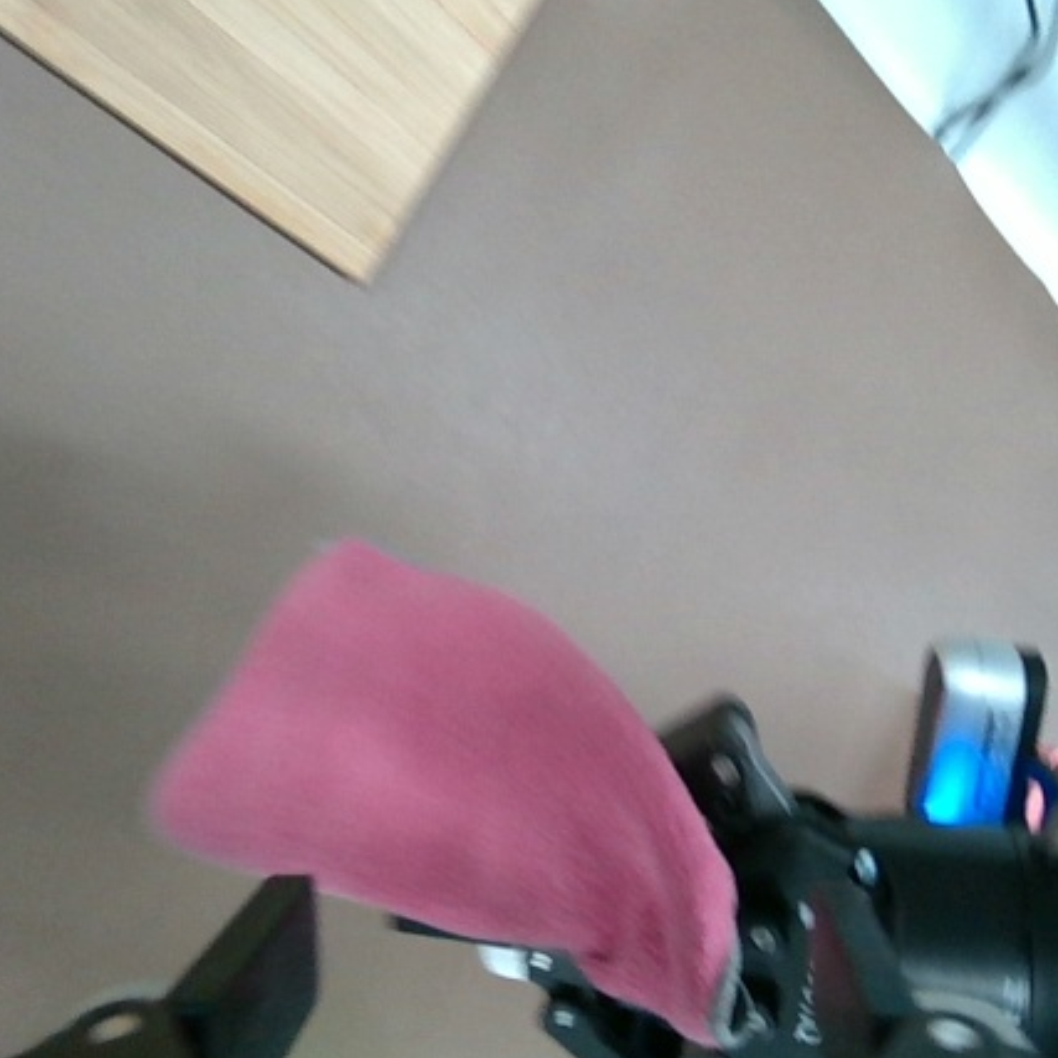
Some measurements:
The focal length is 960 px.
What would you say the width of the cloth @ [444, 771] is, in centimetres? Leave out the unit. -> 6.6
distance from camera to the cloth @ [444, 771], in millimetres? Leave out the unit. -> 195
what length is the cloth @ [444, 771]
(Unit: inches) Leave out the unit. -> 4.5
